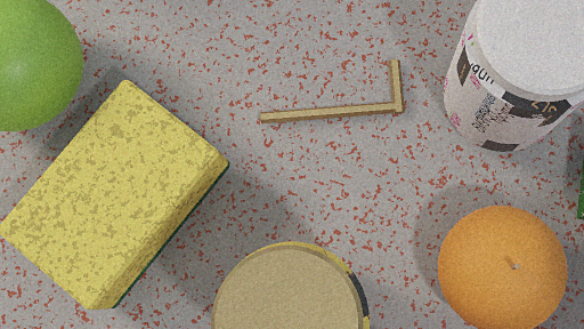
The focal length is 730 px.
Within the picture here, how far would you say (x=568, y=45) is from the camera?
304mm

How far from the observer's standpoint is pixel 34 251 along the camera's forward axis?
396 millimetres

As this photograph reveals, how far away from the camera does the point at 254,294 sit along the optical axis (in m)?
0.300

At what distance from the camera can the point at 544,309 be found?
35.3 cm

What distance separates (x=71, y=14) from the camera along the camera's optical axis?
46.0cm

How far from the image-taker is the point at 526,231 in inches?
13.96

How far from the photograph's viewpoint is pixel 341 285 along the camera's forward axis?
29.7cm

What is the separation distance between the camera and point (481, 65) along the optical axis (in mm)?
320

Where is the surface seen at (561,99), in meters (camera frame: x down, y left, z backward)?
(-0.028, -0.118, -0.313)

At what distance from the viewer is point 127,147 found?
401 mm
